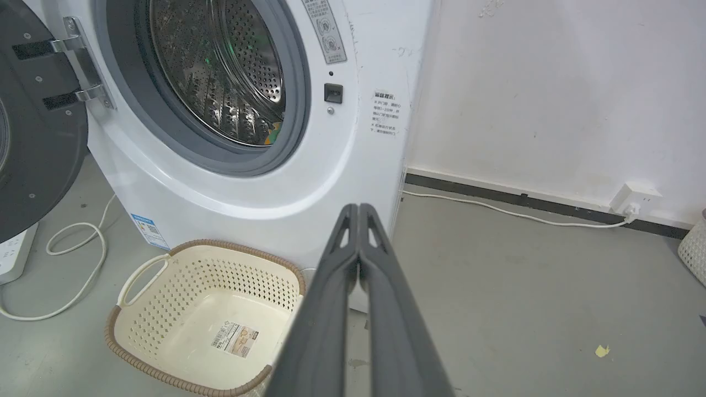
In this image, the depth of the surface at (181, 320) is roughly 565 mm.
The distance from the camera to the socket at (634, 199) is 755 mm.
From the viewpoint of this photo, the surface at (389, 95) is 287 mm away.
